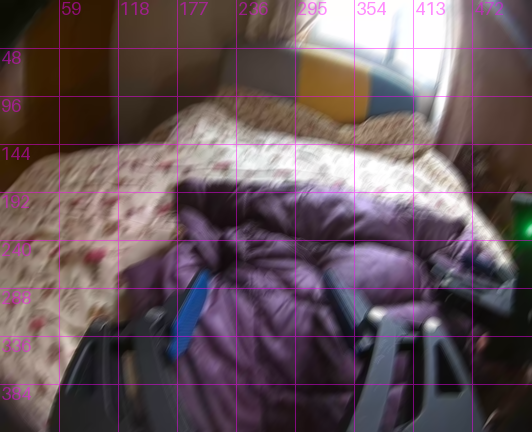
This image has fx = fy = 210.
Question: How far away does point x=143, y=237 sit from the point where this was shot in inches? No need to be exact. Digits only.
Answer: 8

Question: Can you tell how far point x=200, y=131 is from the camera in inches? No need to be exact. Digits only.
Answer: 21

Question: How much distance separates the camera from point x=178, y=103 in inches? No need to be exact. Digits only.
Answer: 43

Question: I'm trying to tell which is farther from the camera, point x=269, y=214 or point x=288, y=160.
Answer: point x=288, y=160

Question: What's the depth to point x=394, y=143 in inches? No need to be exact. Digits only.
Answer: 35

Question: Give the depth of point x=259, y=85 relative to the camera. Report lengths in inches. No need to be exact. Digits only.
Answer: 31

